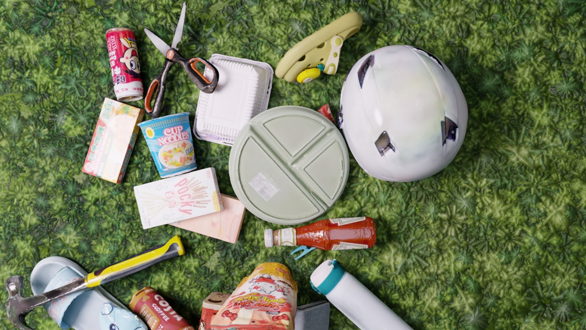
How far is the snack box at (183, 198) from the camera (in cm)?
80.1
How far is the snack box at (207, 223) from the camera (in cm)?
82.5
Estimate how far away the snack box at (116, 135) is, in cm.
83.8
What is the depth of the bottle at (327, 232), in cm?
78.4
